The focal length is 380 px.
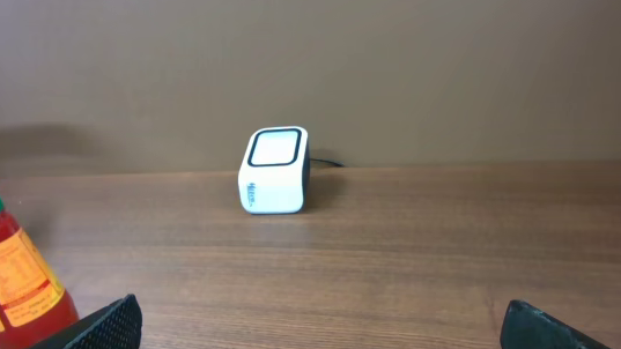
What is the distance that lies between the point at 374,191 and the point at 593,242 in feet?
0.887

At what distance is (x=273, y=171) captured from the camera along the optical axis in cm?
51.0

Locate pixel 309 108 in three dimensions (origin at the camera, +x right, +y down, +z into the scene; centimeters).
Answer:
(-0.1, -10.8, 61.2)

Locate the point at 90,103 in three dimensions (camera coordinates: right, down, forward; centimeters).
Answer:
(-39.7, -12.8, 68.8)

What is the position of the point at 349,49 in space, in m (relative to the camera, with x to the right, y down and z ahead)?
(0.059, -0.187, 0.559)

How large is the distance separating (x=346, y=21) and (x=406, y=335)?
428mm

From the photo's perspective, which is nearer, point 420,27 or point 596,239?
point 596,239

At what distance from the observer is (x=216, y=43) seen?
59.5 centimetres

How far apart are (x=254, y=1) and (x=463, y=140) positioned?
1.249 feet

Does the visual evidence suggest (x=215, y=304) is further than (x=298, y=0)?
No

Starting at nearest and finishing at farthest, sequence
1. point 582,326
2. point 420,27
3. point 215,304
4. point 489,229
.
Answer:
point 582,326 < point 215,304 < point 489,229 < point 420,27

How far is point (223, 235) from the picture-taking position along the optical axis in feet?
1.608

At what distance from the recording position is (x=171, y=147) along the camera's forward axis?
0.695 m

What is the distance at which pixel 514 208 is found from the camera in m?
0.466

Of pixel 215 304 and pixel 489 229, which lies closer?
pixel 215 304

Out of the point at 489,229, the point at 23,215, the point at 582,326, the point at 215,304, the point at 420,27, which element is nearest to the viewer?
the point at 582,326

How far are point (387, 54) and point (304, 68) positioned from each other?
0.421ft

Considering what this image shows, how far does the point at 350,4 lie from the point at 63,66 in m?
0.510

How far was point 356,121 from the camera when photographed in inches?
23.85

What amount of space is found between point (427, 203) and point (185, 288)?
1.048ft

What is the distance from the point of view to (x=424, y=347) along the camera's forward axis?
0.298 m

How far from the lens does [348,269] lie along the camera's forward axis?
1.308 ft

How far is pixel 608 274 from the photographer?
0.343 m
